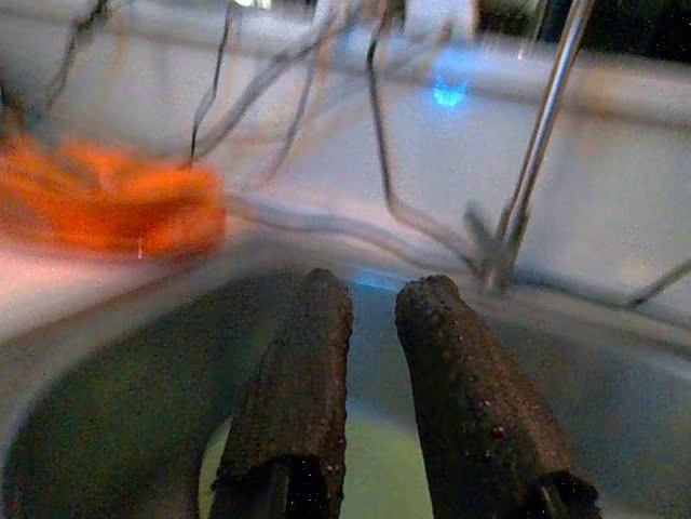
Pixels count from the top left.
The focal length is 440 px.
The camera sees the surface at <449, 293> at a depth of 3.6 inches.
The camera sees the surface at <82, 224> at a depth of 12.5 inches.
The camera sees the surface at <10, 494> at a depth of 6.1 inches.
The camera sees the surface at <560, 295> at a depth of 17.1 inches.
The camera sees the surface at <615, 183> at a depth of 17.1 inches.
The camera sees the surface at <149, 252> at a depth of 13.7 inches.
